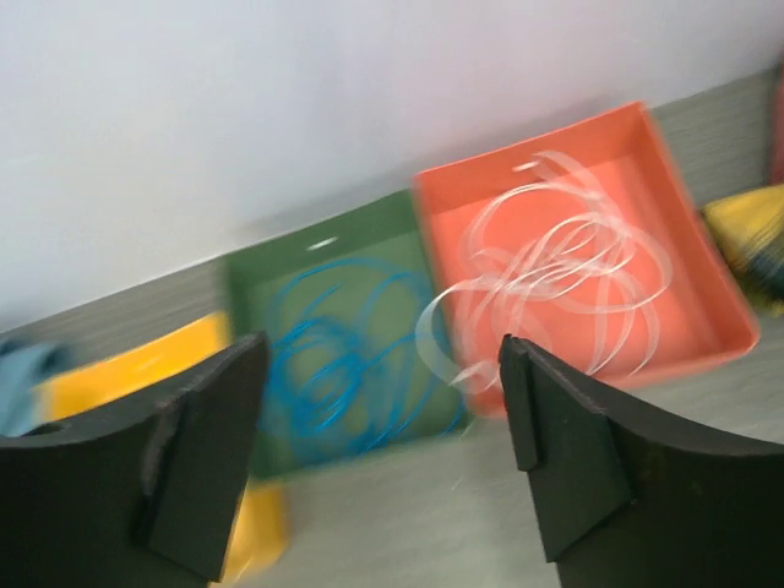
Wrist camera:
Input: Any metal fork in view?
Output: No.
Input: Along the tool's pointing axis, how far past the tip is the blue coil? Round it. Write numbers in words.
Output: Fourteen centimetres.
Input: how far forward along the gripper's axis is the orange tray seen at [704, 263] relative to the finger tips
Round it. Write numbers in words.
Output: Fourteen centimetres.
